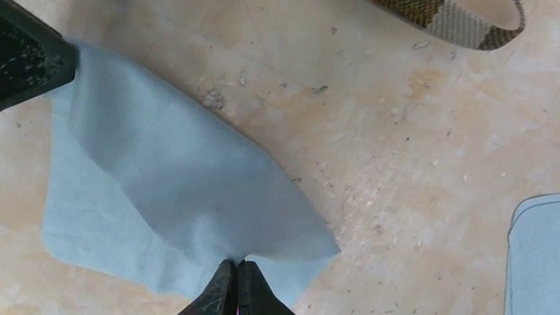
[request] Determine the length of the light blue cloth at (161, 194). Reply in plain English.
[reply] The estimate for the length of the light blue cloth at (161, 194) is 12.8 cm.
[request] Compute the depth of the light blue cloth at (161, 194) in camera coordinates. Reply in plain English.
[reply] The light blue cloth at (161, 194) appears at a camera distance of 17.1 cm.
